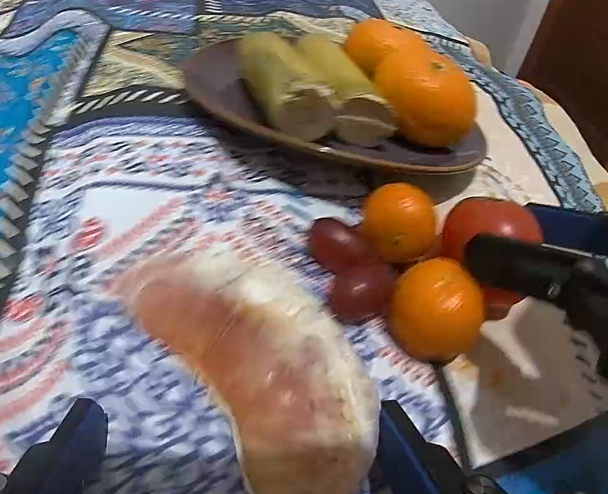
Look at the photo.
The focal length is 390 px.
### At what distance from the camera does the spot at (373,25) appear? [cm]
Close to 23.9 cm.

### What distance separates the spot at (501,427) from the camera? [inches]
It's 4.9 in away.

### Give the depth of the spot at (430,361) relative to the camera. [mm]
It's 138 mm away.

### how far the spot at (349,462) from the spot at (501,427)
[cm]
7.2 cm

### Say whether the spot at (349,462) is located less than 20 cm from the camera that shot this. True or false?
true

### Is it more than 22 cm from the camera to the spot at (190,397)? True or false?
false

